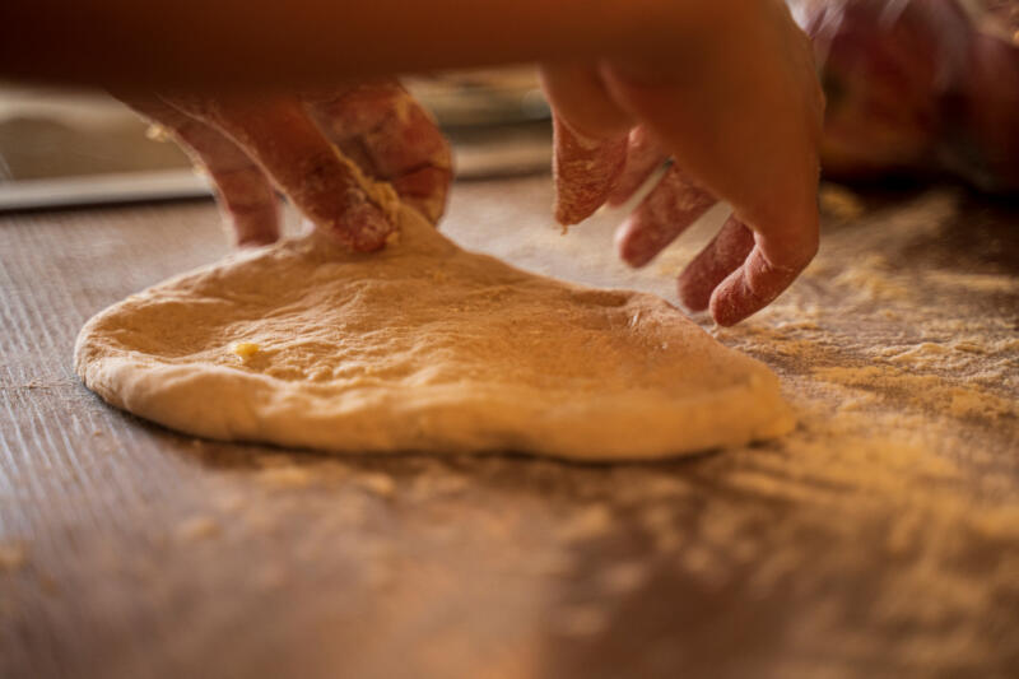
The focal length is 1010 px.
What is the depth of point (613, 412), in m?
0.302
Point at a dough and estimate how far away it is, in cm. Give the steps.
Location: (422, 356)
Edges: (80, 335), (778, 391)
Span in pixels = √((778 - 80)² + (391 - 335)²) = 700 px
True span ≈ 23.5 cm
Depth = focal length · true span / span in pixels = 1010 · 23.5 / 700 = 33.9 cm
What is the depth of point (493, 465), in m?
0.305
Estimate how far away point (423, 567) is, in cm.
27.0
